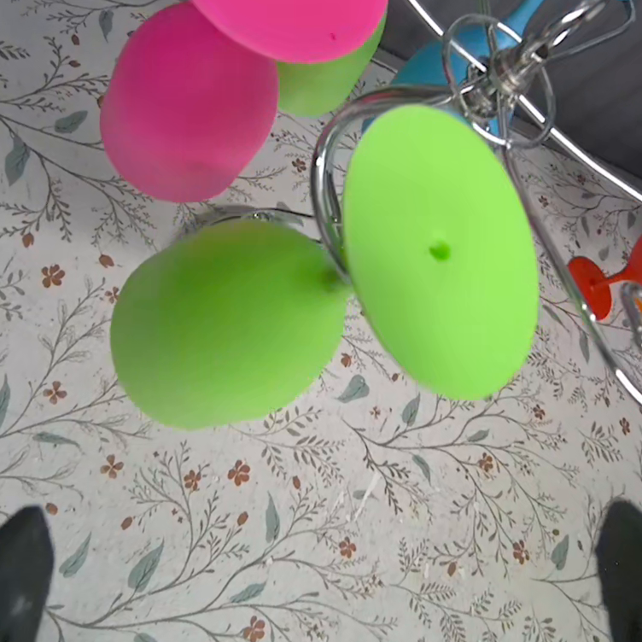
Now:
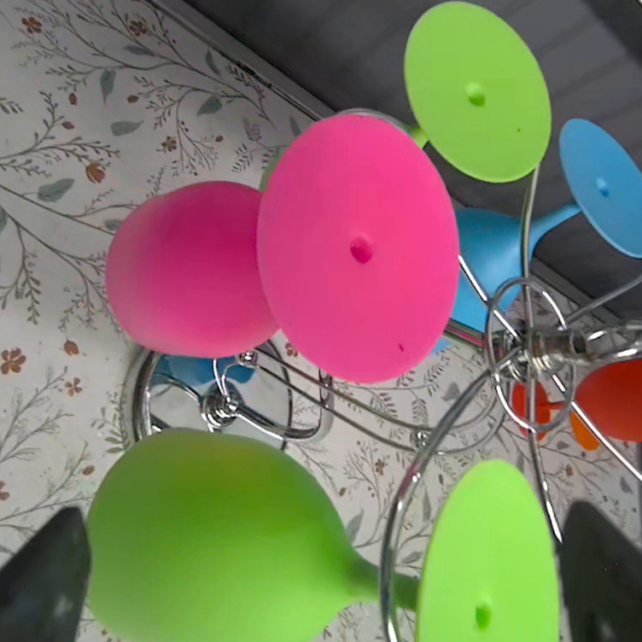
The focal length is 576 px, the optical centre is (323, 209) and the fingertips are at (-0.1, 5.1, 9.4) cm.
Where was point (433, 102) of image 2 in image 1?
out of view
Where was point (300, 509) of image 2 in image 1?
[279, 246]
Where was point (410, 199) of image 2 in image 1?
out of view
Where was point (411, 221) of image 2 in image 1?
out of view
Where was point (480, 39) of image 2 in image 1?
out of view
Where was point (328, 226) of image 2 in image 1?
out of view
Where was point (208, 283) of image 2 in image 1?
[187, 108]
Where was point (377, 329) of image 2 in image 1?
[307, 20]
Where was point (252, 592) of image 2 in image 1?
[256, 317]
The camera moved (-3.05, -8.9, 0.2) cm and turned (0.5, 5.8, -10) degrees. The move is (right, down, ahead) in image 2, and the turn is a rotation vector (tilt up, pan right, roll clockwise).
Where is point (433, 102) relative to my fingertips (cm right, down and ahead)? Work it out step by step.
Match in image 1: out of view, so can't triangulate
Estimated depth ≈ 22.8 cm
Right of the camera ≈ 4.3 cm
Down from the camera ≈ -4.0 cm
From the fingertips = (right, down, depth) - fingertips = (4.3, -4.0, 22.8) - (-0.1, 5.1, 9.4) = (4.4, -9.1, 13.4) cm
Would the fingertips close on that exact spot? no
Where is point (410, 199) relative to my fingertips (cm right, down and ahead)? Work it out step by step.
Match in image 1: out of view, so can't triangulate
Estimated depth ≈ 18.6 cm
Right of the camera = (x - centre x) × depth / focal length = (410 - 323) × 18.6 / 576 = 2.8 cm
Down from the camera = (y - centre y) × depth / focal length = (199 - 209) × 18.6 / 576 = -0.3 cm
From the fingertips = (right, down, depth) - fingertips = (2.8, -0.3, 18.6) - (-0.1, 5.1, 9.4) = (2.9, -5.4, 9.2) cm
Would the fingertips close on that exact spot? no
